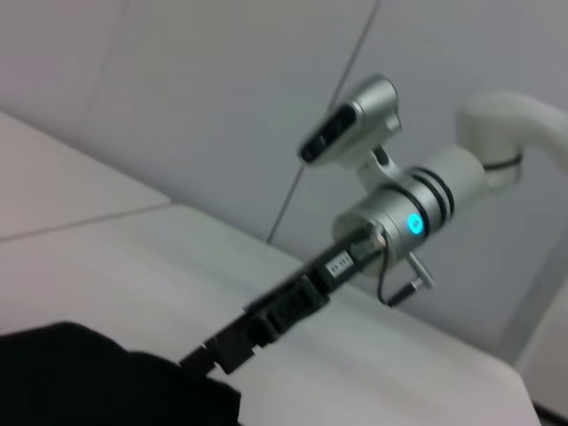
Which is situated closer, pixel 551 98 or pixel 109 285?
pixel 109 285

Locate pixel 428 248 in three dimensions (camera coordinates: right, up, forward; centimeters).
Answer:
(22.4, -4.9, 80.8)

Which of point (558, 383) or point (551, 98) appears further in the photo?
point (558, 383)

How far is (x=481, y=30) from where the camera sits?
2.445 ft

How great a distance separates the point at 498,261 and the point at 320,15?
0.439 m

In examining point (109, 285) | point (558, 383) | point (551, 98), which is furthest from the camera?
point (558, 383)

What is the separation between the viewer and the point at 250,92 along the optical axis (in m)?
0.831

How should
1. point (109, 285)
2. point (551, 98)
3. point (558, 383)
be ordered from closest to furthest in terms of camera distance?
point (109, 285)
point (551, 98)
point (558, 383)

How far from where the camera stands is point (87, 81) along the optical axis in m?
0.890

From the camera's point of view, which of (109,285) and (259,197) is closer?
(109,285)

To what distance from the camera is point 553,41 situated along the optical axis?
0.729 meters

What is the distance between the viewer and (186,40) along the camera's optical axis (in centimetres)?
84.1

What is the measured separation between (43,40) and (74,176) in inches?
11.09

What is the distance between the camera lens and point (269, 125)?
833 millimetres

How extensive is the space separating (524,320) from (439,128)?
308mm

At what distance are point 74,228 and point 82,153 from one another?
0.313 metres

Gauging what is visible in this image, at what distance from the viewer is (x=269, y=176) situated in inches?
33.29

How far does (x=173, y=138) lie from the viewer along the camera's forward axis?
873mm

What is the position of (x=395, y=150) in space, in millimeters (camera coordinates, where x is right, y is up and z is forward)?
(172, 96, 794)

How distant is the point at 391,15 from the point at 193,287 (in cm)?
47.4

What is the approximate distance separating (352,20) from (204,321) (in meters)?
0.492

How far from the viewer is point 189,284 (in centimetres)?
59.2

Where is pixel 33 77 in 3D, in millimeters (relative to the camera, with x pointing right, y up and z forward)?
(-407, 230, 909)
